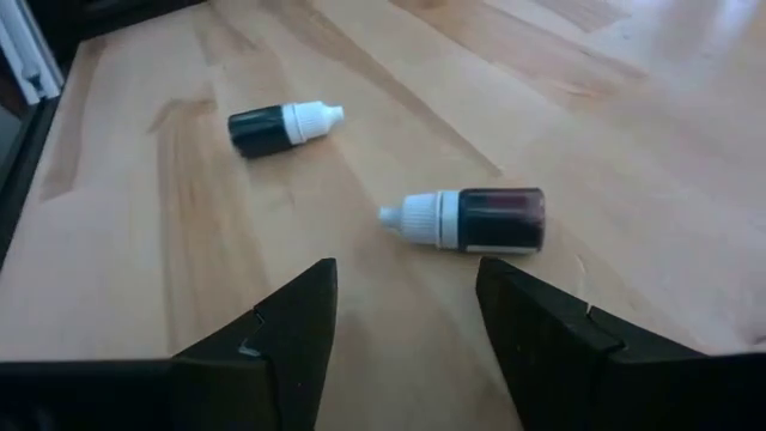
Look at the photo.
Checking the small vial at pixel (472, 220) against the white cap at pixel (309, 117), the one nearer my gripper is the small vial.
